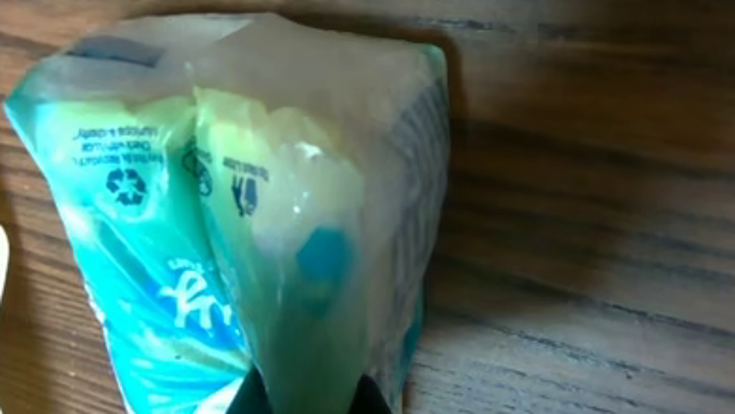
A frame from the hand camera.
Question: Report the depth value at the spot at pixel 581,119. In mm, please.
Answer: 76

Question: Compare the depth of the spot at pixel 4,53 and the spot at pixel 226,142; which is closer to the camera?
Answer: spot at pixel 226,142

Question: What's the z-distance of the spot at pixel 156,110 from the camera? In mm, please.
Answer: 70

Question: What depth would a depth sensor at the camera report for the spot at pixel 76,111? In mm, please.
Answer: 72

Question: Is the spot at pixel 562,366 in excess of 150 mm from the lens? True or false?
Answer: False

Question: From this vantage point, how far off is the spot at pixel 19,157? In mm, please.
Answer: 109

